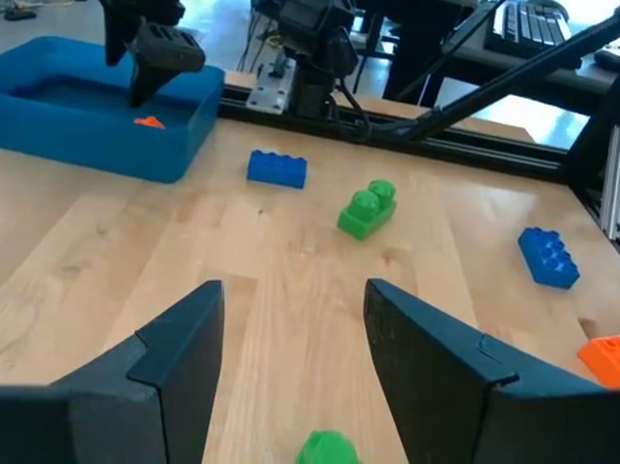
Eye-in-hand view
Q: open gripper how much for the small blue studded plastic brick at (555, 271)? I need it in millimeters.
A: I'd put it at 40 mm.
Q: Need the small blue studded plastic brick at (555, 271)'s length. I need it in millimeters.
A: That's around 66 mm.
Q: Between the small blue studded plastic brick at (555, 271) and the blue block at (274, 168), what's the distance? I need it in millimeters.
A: Estimated: 286 mm.
